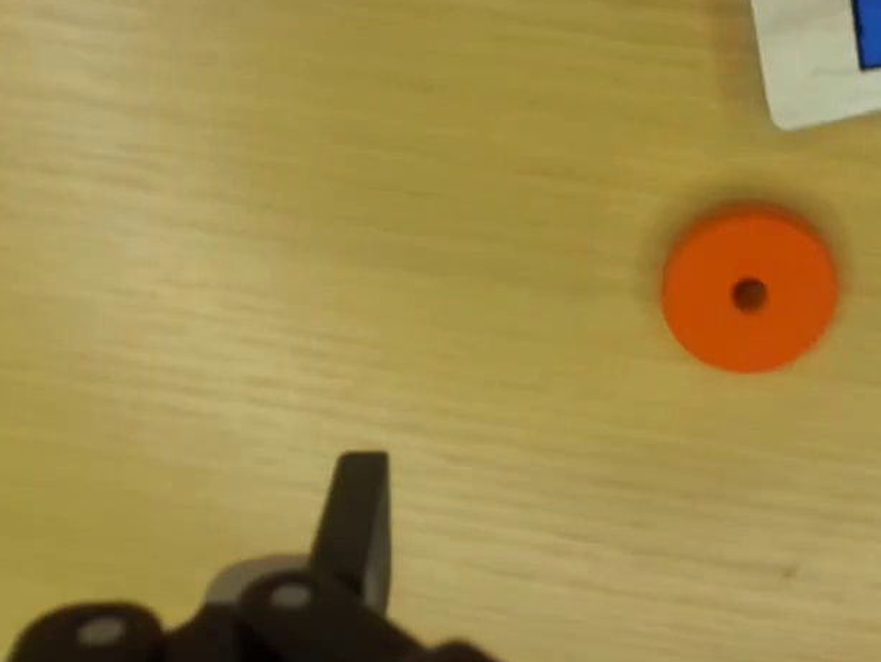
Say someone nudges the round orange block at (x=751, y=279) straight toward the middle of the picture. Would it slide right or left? left
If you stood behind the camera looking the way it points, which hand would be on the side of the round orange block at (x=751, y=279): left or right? right
